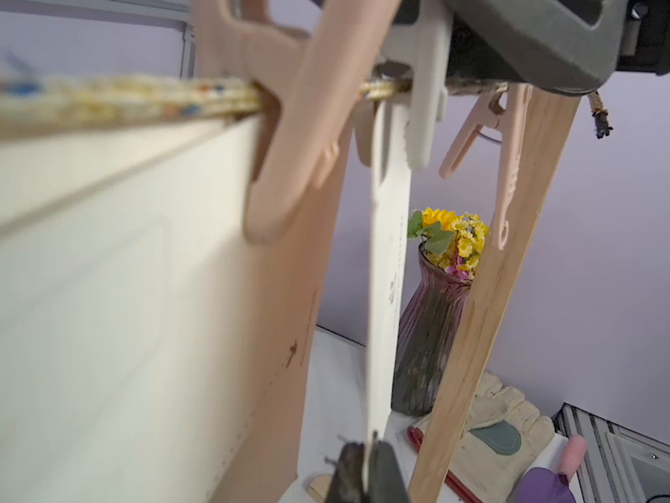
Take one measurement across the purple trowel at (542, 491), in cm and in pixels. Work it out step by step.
True size ≈ 7.1 cm
Opposite edges: (516, 488), (572, 495)
Size in pixels = √((572 - 516)² + (495 - 488)²) = 56 px
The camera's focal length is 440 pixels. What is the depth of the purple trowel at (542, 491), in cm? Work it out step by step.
Distance = focal length · true size / size in pixels = 440 · 7.1 / 56 = 55.8 cm
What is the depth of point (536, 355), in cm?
71.8
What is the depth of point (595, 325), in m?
0.681
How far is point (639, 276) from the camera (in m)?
0.643
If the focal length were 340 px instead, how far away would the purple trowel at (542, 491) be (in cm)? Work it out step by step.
Distance = focal length · true size / size in pixels = 340 · 7.1 / 56 = 43.1 cm
